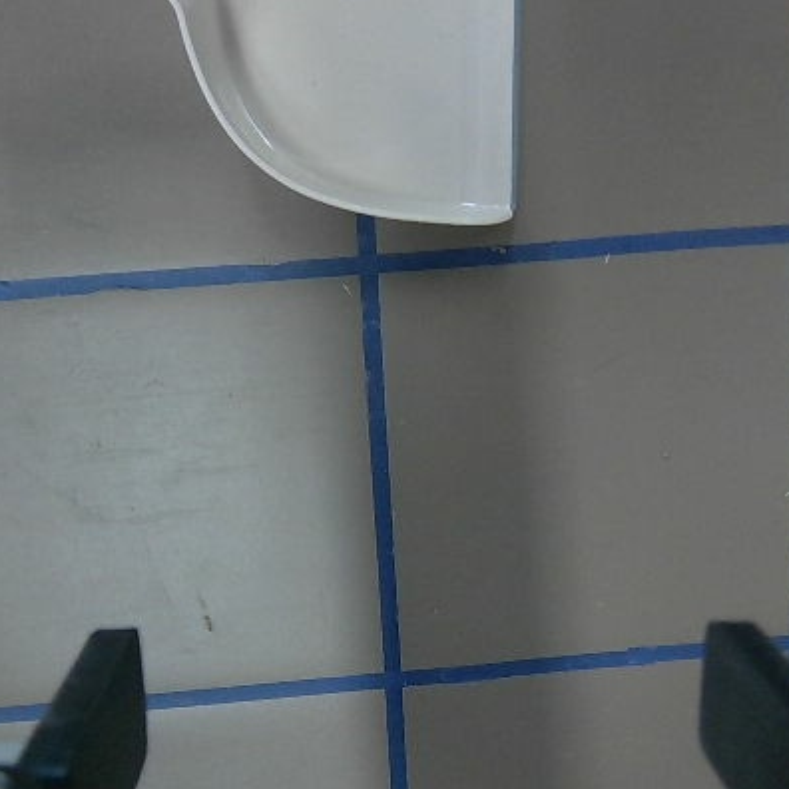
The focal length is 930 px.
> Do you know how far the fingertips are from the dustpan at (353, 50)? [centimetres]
37.3
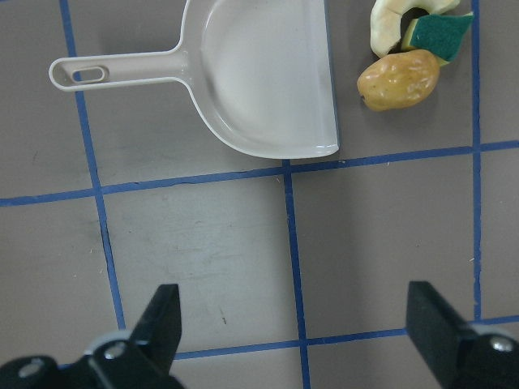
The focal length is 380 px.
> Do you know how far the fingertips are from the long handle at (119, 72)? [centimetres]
31.4
